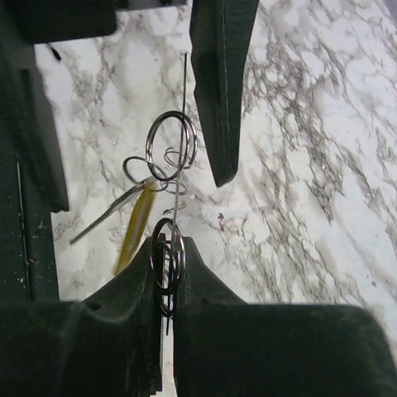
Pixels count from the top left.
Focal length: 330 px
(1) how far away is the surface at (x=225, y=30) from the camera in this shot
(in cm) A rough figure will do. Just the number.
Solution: 10
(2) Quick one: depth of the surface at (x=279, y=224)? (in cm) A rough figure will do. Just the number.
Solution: 45
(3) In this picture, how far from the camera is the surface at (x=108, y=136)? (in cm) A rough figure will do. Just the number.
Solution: 42
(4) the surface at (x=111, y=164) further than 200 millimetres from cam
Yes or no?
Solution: yes
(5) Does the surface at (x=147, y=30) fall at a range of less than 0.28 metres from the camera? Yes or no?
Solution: no
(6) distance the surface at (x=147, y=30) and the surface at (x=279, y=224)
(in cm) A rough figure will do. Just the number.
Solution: 35
